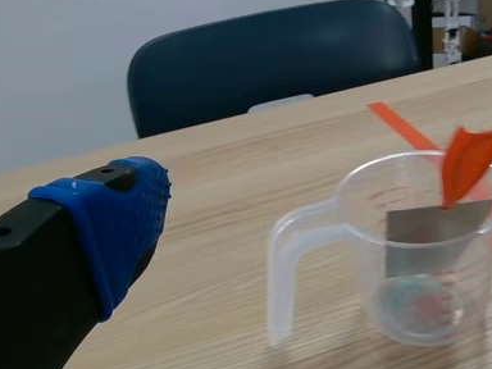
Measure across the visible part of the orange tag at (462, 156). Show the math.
Real span ≈ 1.4 cm
Edge pixels: (449, 146), (483, 173)
Span in the image = √((483 - 449)² + (173 - 146)²) = 43 px
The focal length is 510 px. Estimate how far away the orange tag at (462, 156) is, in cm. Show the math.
Depth = focal length · real span / span in the image = 510 · 1.4 / 43 = 16.6 cm
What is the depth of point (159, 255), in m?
0.394
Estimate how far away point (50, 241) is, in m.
0.083
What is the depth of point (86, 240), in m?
0.092
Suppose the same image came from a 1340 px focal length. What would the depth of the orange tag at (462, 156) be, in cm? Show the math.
Depth = focal length · real span / span in the image = 1340 · 1.4 / 43 = 43.6 cm
